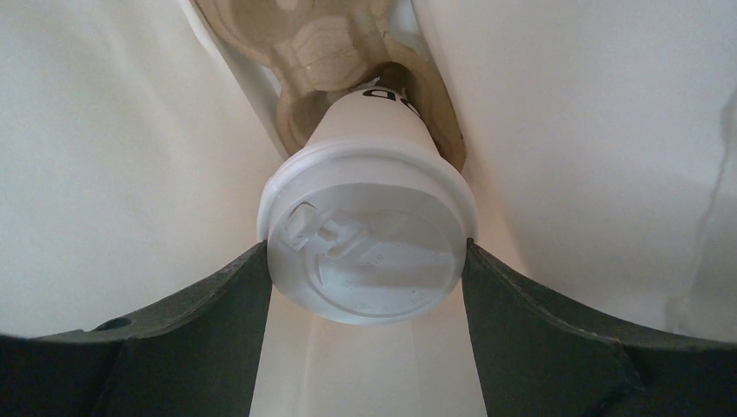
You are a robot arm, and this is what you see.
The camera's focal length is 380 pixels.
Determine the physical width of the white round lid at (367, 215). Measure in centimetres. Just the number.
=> 7.9
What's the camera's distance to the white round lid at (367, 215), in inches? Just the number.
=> 5.3
